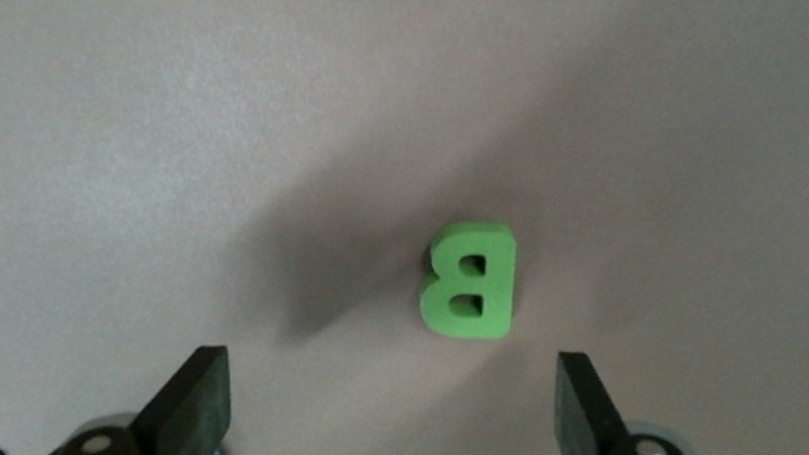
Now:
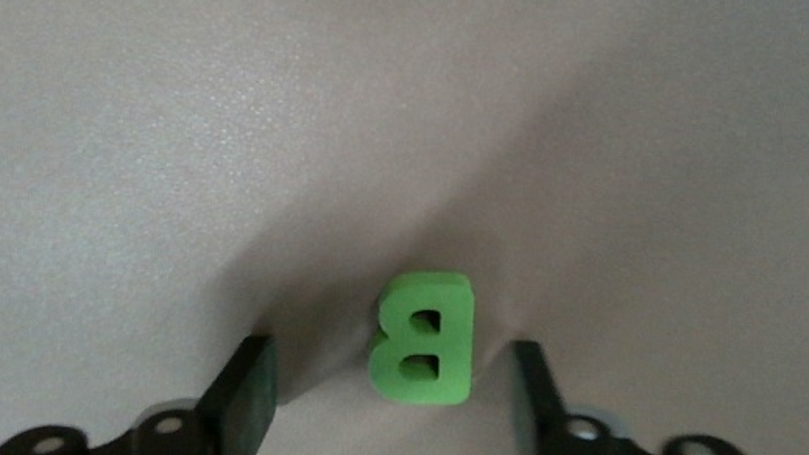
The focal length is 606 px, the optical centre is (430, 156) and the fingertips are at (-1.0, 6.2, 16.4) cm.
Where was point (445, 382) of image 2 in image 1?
[488, 319]
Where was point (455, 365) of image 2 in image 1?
[498, 304]
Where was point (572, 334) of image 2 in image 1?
[603, 279]
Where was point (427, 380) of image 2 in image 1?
[472, 317]
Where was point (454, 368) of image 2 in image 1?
[496, 306]
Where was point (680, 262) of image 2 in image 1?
[701, 217]
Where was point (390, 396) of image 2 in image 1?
[439, 330]
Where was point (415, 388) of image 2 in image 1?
[461, 324]
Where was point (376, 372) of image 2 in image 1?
[427, 309]
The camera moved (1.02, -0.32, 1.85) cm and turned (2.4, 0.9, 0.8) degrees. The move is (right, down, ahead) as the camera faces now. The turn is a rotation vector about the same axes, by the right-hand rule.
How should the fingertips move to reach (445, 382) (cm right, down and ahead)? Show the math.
In image 1: (488, 319)
Lens distortion: small
Corrected for the turn = (488, 319) rotated by (-2.4, -0.9, -0.8) degrees = (482, 346)
Parallax in x = 482 - 445 = 37 px
Pixels from centre = 482 - 430 = 52 px
Depth = (focal length * move right - pixels from centre * move ahead) / parallax = (606 * 1.02 - 52 * 1.85) / 37 = (618.12 - 96.2) / 37 = 521.92 / 37 = 14.1 cm
Right of the camera = (x - centre x) * depth / focal length = (445 - 430) * 14.1 / 606 = 0.3 cm
Down from the camera = (y - centre y) * depth / focal length = (382 - 156) * 14.1 / 606 = 5.3 cm
From the fingertips = (right, down, depth) - fingertips = (0.3, 5.3, 14.1) - (-1.0, 6.2, 16.4) = (1.3, -0.9, -2.3) cm
Would closing now pinch that exact spot? maybe
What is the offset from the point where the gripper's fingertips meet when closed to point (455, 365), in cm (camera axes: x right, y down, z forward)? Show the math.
In image 1: (498, 304)
Lens distortion: small
Corrected for the turn = (498, 304) rotated by (-2.4, -0.9, -0.8) degrees = (491, 330)
Parallax in x = 491 - 455 = 36 px
Pixels from centre = 491 - 430 = 61 px
Depth = (focal length * move right - pixels from centre * move ahead) / parallax = (606 * 1.02 - 61 * 1.85) / 36 = (618.12 - 112.85) / 36 = 505.27 / 36 = 14.0 cm
Right of the camera = (x - centre x) * depth / focal length = (455 - 430) * 14.0 / 606 = 0.6 cm
Down from the camera = (y - centre y) * depth / focal length = (365 - 156) * 14.0 / 606 = 4.8 cm
From the fingertips = (right, down, depth) - fingertips = (0.6, 4.8, 14.0) - (-1.0, 6.2, 16.4) = (1.6, -1.4, -2.4) cm
Would closing now pinch that exact spot? maybe
